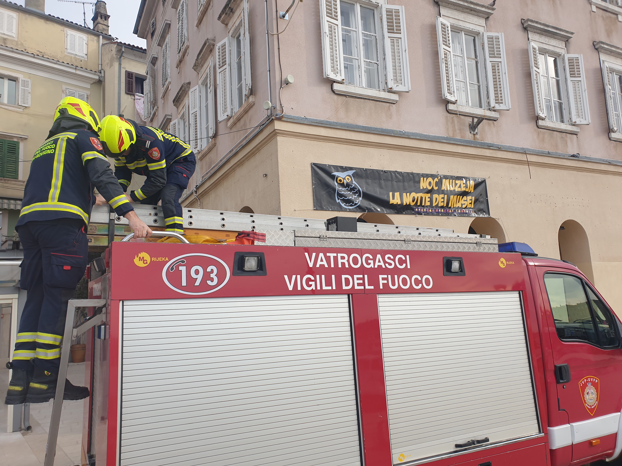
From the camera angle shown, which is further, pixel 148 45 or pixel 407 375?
pixel 148 45

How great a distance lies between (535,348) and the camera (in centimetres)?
389

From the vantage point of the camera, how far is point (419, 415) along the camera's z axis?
3236 mm

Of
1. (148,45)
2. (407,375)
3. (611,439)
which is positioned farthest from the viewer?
(148,45)

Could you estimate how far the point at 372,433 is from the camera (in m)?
3.01

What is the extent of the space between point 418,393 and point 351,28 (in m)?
7.50

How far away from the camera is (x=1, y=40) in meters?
18.6

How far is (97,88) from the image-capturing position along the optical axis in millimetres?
21453

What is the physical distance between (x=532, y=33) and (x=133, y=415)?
39.6 feet

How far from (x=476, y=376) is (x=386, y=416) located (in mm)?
950

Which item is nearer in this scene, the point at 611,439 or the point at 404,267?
the point at 404,267

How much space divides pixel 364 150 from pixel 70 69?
1748 centimetres

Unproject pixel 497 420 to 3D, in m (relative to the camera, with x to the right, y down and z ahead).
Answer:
(1.47, 1.47, 3.59)

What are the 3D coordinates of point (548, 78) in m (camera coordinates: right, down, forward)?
(5.87, -3.82, 11.30)

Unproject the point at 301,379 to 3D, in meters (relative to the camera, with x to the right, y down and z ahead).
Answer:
(-0.06, 0.92, 2.88)

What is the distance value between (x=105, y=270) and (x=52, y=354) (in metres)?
0.59

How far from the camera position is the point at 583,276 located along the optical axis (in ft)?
14.5

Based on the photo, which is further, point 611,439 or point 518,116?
point 518,116

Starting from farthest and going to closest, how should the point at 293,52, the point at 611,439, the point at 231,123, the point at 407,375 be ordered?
1. the point at 231,123
2. the point at 293,52
3. the point at 611,439
4. the point at 407,375

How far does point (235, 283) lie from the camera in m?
2.80

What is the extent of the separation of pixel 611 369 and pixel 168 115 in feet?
45.3

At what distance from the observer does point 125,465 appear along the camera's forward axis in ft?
7.72

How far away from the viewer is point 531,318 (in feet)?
13.0
